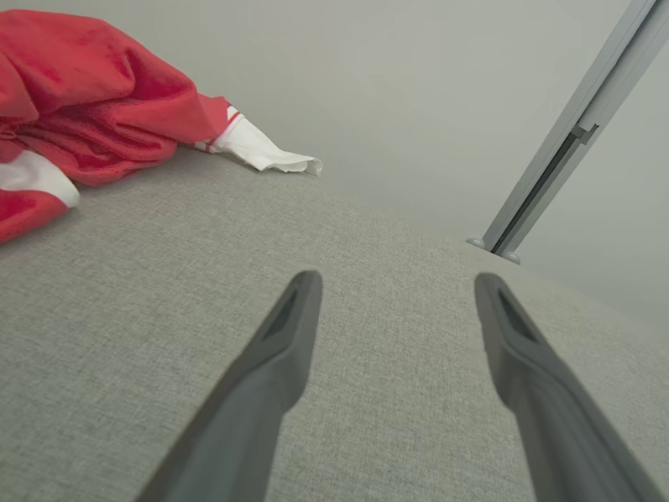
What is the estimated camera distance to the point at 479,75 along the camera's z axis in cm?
59.9

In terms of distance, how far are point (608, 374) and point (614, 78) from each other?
48.2 centimetres

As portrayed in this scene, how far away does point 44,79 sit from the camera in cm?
26.3

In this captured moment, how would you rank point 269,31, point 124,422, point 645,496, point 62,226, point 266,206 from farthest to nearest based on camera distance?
point 269,31 → point 266,206 → point 62,226 → point 124,422 → point 645,496

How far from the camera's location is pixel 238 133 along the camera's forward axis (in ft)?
1.50

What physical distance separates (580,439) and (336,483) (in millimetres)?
159

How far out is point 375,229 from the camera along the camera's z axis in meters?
0.40

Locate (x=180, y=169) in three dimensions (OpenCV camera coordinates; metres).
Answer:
(-0.126, -0.068, 0.372)

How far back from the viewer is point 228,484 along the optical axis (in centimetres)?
6.4

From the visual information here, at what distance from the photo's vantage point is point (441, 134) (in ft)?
2.16

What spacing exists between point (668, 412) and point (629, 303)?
52.9cm

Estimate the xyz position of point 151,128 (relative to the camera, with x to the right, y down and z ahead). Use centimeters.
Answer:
(-12.8, -8.7, 31.7)

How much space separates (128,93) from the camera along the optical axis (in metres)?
0.31

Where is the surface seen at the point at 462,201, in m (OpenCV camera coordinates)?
(0.226, -0.089, 0.708)

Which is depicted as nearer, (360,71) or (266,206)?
(266,206)

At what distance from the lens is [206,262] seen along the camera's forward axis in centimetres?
28.2

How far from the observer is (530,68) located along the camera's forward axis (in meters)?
0.57

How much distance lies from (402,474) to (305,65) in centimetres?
62.0

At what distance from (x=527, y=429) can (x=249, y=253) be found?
0.25m

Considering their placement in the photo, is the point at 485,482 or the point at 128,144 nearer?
the point at 485,482

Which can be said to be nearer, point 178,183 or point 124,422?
point 124,422

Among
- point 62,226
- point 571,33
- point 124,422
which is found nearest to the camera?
point 124,422

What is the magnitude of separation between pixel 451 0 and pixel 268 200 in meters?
0.42
